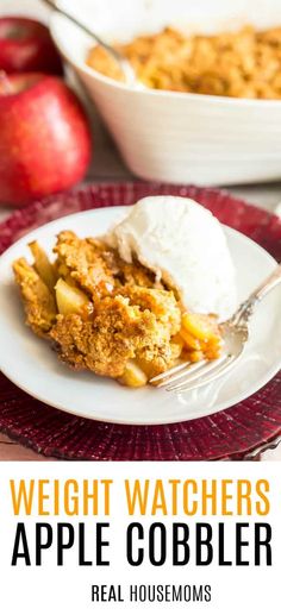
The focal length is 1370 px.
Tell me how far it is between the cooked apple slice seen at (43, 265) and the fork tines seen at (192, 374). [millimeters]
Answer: 118 millimeters.
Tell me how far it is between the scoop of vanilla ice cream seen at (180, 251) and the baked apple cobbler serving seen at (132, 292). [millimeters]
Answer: 43 millimeters.
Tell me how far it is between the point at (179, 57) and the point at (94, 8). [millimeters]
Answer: 91 millimeters.
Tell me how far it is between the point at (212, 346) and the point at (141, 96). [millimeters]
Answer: 211 millimeters.
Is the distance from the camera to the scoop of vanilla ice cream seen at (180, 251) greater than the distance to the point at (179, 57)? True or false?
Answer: False.
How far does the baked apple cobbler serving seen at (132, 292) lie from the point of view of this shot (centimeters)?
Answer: 78.6 centimeters.
